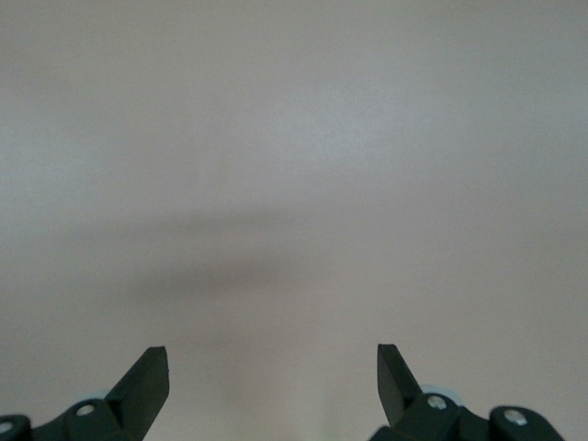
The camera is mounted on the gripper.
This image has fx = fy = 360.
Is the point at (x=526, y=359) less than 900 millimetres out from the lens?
Yes
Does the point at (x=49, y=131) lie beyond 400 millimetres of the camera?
Yes
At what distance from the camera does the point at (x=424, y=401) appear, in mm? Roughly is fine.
107
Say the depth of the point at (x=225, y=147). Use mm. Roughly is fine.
599
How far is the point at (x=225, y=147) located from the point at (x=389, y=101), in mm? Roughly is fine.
283
